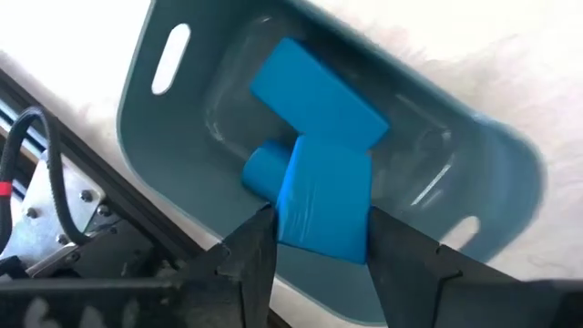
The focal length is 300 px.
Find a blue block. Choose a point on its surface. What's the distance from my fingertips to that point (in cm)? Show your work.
Where the fingertips would meet: at (321, 218), depth ≈ 11.0 cm
Blue block: at (296, 86), depth ≈ 13.0 cm
Forward = object depth - fingertip depth = 13.0 - 11.0 = 2.0 cm
Right of the fingertips ≈ -0.9 cm
Down from the fingertips ≈ -5.4 cm
Distance = √(forward² + right² + down²) = √(2.0² + (-0.9)² + (-5.4)²) = 5.8 cm
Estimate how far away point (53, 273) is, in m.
0.16
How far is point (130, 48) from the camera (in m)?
0.17
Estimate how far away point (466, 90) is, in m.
0.14
